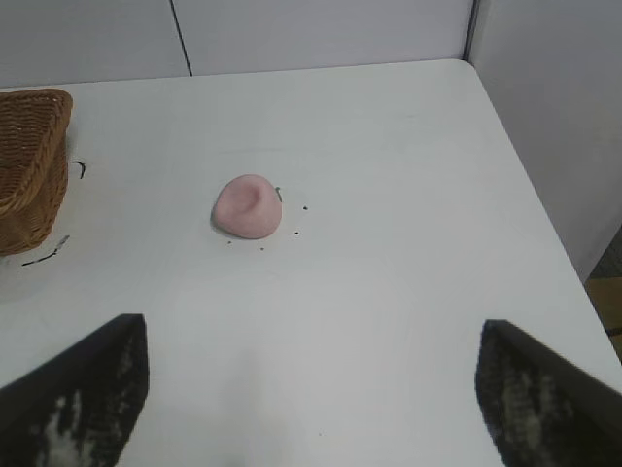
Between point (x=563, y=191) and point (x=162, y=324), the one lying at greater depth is point (x=563, y=191).
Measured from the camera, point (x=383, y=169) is 0.54 metres away.
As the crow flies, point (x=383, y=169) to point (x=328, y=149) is 0.07 metres.
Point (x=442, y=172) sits 0.53 metres from the camera.
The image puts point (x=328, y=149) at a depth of 0.57 metres.
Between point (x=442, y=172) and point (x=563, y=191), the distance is 0.43 metres.
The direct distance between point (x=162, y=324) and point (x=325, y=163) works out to 0.25 metres.
